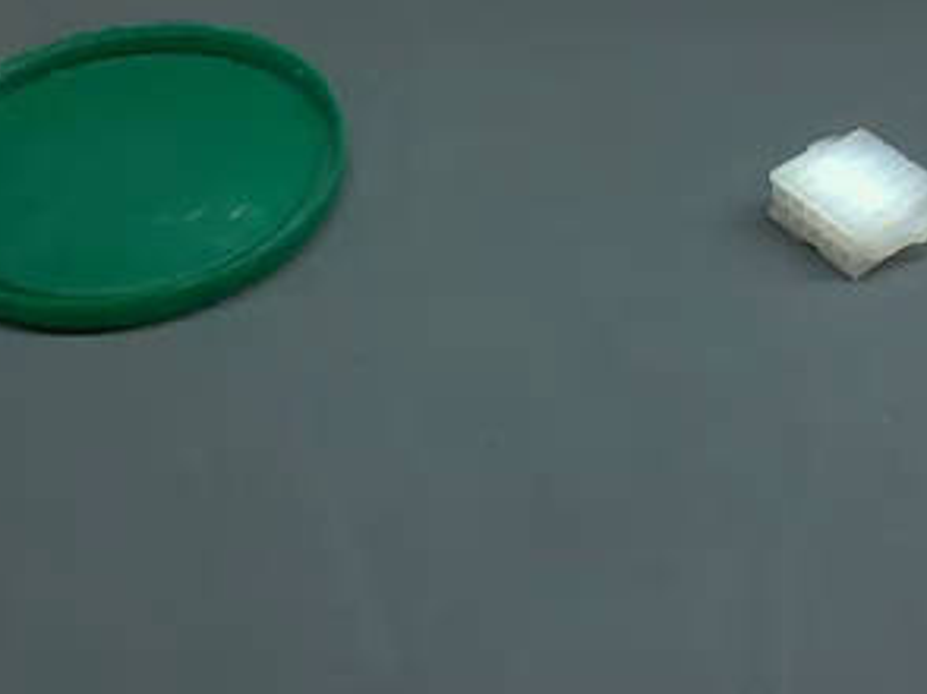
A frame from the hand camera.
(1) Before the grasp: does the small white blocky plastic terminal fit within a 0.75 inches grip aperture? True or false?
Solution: false
